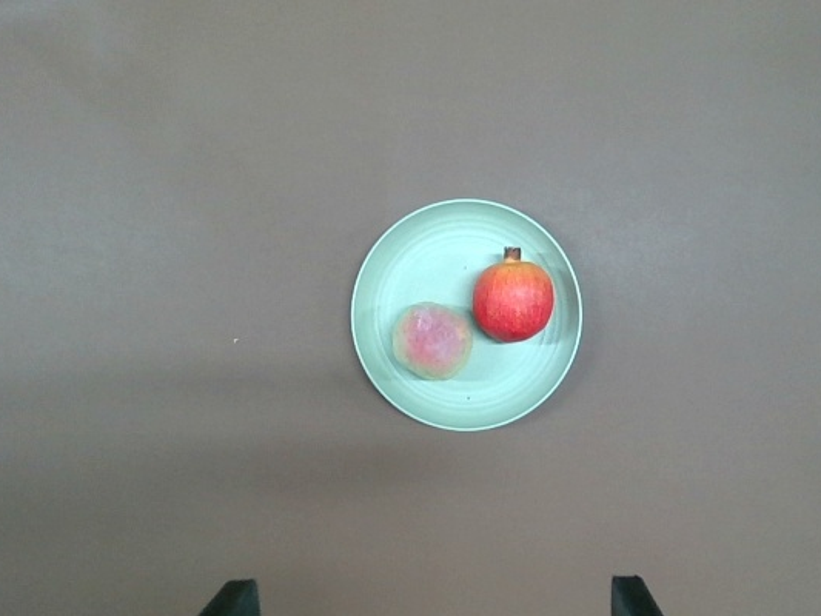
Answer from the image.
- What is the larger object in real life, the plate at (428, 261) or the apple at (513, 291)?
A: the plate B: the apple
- A: the plate
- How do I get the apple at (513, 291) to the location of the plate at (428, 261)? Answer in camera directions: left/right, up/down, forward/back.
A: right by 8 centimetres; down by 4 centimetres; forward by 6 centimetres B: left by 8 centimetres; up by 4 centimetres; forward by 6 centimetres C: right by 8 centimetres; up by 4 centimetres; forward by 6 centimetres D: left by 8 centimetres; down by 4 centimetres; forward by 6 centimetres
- B: left by 8 centimetres; up by 4 centimetres; forward by 6 centimetres
